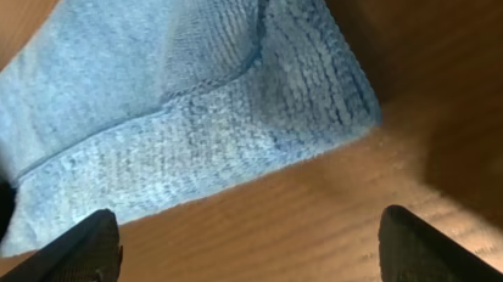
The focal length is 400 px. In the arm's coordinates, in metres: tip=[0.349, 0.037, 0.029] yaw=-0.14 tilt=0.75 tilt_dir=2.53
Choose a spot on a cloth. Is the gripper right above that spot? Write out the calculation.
Cloth: pixel (182, 84)
Where the gripper would land: (324, 193)
Offset right in the image: about -0.049 m
Offset up in the image: about 0.032 m
Image right, in the arm's axes = (cos(yaw), sin(yaw)) = (cos(-0.14), sin(-0.14)) = (0.990, -0.140)
Image up, in the arm's axes = (-sin(yaw), cos(yaw)) = (0.140, 0.990)
Move = offset right * image right + offset up * image up = -0.049 * (0.990, -0.140) + 0.032 * (0.140, 0.990) = (-0.044, 0.039) m
Target = tip + move = (0.349, 0.037) + (-0.044, 0.039) = (0.305, 0.076) m
Distance to move = sqrt((-0.044)^2 + 0.039^2) = 0.059 m
Lined up (within 0.02 m)? 0.059 >= 0.02, so no
